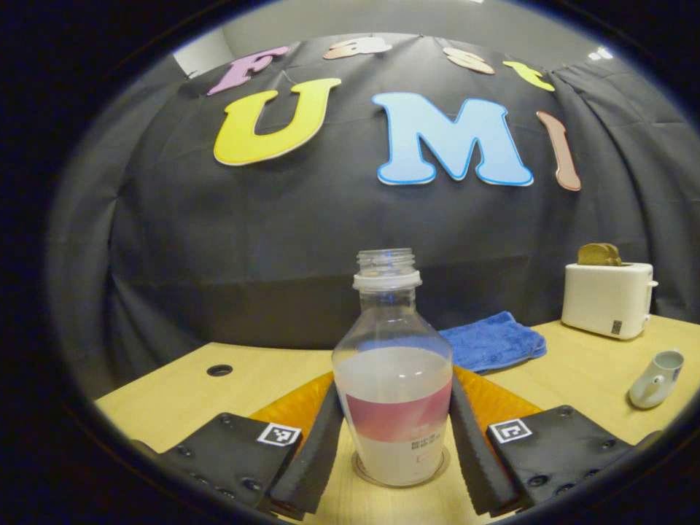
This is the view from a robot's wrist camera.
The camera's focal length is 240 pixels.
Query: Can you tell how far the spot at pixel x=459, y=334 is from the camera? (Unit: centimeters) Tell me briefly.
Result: Measured from the camera, the spot at pixel x=459, y=334 is 39.9 centimeters away.
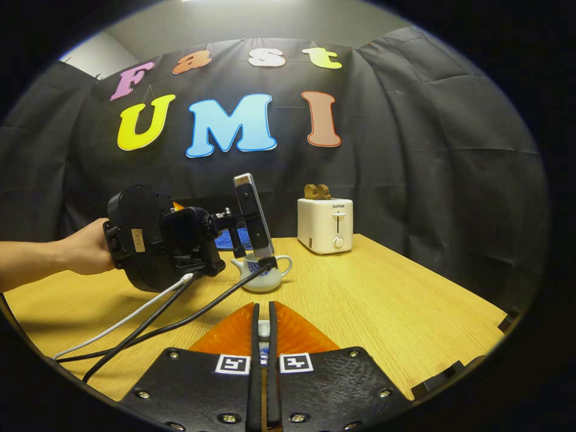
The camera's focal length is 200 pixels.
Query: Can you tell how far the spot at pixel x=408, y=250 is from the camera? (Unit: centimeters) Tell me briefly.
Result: Measured from the camera, the spot at pixel x=408, y=250 is 63.1 centimeters away.
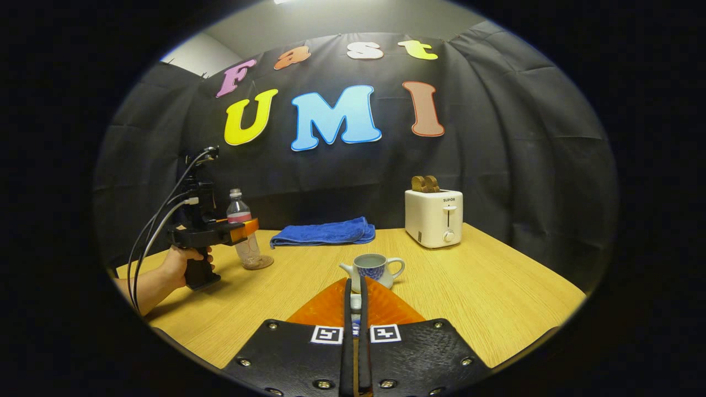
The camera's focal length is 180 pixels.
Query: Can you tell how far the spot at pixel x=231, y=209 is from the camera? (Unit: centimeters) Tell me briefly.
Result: Measured from the camera, the spot at pixel x=231, y=209 is 31.9 centimeters away.
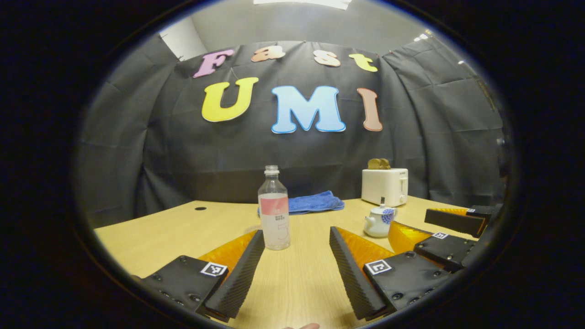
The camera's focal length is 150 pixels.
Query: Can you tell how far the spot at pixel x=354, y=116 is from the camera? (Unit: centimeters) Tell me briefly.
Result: Measured from the camera, the spot at pixel x=354, y=116 is 71.1 centimeters away.
